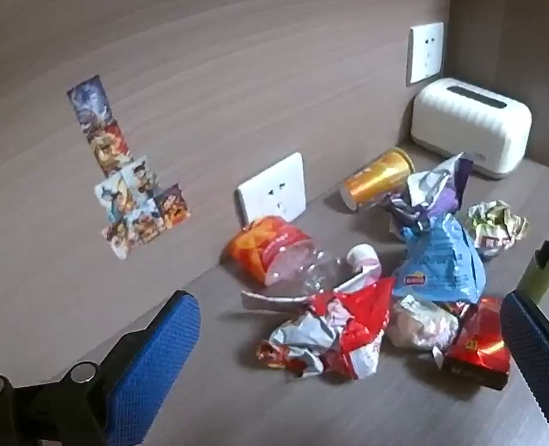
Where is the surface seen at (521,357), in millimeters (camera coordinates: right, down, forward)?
(66, 39, 80)

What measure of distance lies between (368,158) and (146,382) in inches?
18.46

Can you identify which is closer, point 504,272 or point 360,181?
point 504,272

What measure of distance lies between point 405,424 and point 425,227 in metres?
0.18

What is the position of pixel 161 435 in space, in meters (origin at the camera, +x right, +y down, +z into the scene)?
(-0.108, 0.186, 0.278)

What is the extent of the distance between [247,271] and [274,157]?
0.413ft

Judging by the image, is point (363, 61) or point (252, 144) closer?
point (252, 144)

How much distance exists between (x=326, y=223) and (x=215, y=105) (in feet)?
0.65

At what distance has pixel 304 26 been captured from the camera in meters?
0.32

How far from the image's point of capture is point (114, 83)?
246 mm

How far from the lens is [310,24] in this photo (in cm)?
32.6

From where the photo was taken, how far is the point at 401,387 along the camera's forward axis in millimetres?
278

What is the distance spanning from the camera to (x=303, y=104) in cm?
37.6

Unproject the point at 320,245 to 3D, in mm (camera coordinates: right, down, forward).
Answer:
(51, 26, 415)

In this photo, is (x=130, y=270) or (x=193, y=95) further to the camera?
(x=130, y=270)

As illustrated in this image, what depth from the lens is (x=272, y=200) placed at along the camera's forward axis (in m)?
0.40

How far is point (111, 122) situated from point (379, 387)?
303 millimetres

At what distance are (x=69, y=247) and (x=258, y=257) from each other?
0.593ft

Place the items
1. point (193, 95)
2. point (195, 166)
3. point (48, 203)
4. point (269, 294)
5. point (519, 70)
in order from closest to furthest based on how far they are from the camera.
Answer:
point (48, 203) → point (193, 95) → point (195, 166) → point (269, 294) → point (519, 70)

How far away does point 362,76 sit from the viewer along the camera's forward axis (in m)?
0.41

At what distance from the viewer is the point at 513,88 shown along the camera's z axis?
438 mm

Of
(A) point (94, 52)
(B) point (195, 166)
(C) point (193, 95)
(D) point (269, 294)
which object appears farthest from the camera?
(D) point (269, 294)

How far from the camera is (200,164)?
335mm
